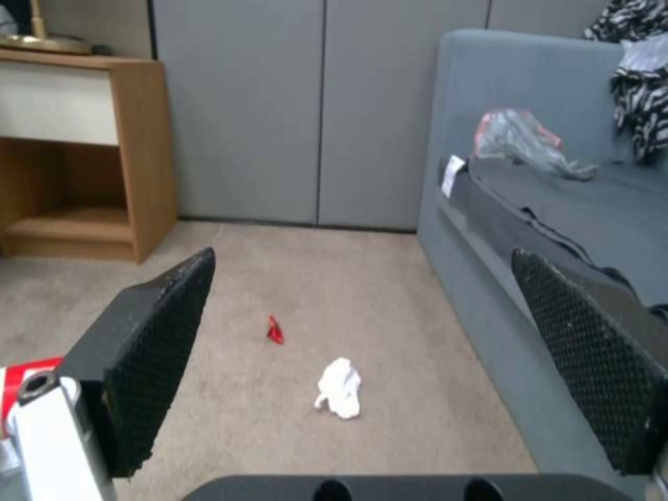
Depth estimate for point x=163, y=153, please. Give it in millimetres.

I'd estimate 1205 mm.

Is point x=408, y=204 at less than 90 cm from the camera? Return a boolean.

False

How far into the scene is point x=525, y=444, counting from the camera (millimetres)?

About 634 mm.

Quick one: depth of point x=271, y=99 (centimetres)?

Estimated at 126.0 cm.

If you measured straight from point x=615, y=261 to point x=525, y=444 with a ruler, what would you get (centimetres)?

approx 31.8 cm

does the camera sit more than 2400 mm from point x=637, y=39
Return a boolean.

False

